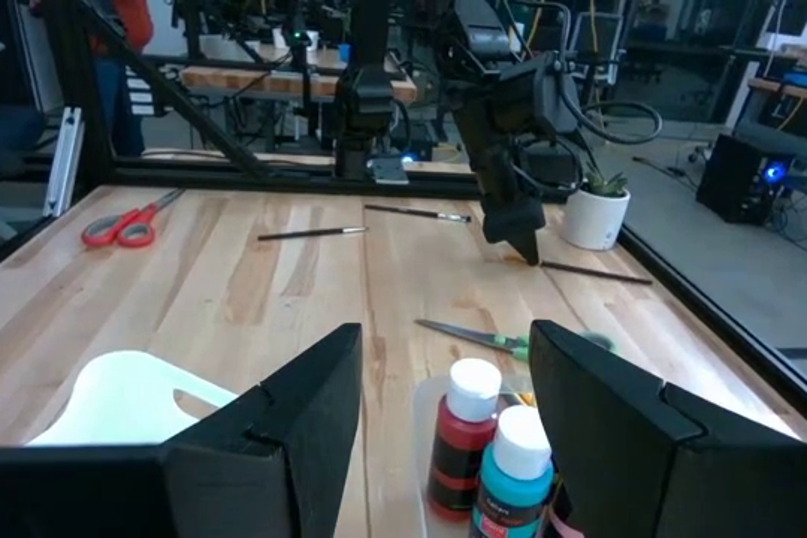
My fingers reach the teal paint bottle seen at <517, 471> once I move four centimetres right, eleven centimetres down and eight centimetres forward.
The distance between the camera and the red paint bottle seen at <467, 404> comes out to twenty-four centimetres.
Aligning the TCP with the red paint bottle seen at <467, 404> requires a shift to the right.
